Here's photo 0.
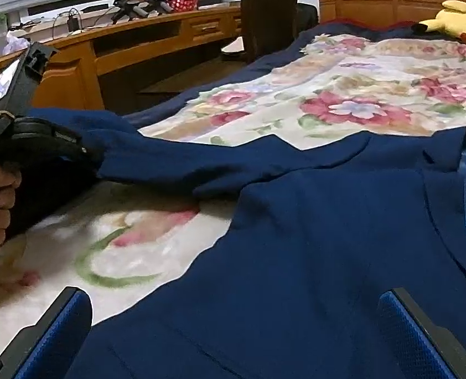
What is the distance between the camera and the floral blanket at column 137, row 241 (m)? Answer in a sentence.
It's 0.315 metres away.
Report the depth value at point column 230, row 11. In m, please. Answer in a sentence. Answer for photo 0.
I'd say 1.585 metres.
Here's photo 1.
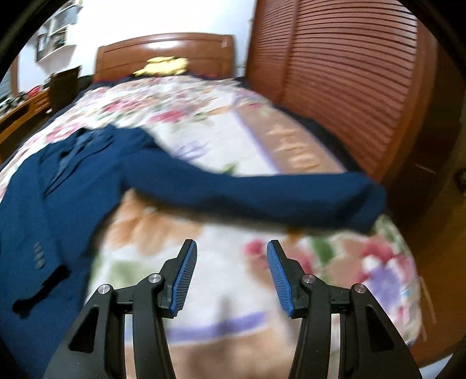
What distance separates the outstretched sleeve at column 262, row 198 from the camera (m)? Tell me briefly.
Maybe 0.188 metres.
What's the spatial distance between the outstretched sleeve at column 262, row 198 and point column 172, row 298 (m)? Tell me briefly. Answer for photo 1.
Close to 0.143 metres.
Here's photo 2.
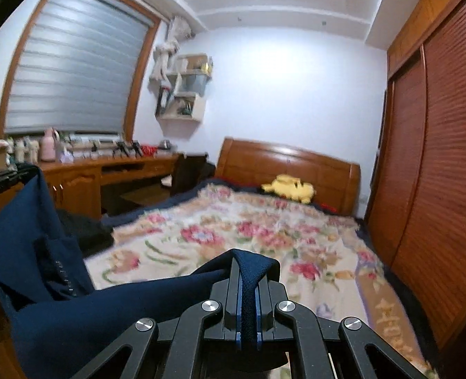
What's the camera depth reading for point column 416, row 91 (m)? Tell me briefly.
0.740 metres or so.
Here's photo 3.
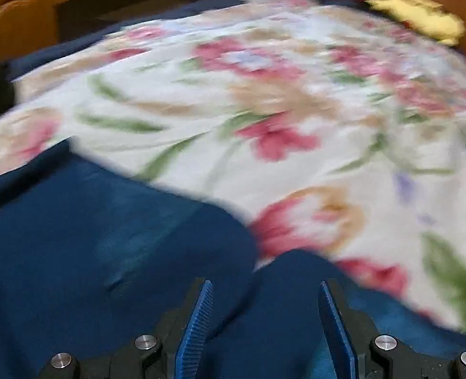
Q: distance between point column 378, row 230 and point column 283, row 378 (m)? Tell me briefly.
Around 0.120 metres.
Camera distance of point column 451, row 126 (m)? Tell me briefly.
About 0.347 metres.
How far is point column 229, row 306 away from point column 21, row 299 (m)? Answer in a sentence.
I'd say 0.119 metres.
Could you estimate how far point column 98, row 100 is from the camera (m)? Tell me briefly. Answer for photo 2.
Approximately 1.557 metres.
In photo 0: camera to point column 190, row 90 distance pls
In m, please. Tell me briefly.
Depth: 0.849 metres.
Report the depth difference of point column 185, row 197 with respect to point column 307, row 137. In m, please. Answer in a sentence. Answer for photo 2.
I'd say -0.506 metres.
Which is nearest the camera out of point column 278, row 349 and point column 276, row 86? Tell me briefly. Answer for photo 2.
Point column 278, row 349, by the look of it.
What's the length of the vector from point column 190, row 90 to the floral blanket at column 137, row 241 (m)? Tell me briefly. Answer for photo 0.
Around 0.612 metres.
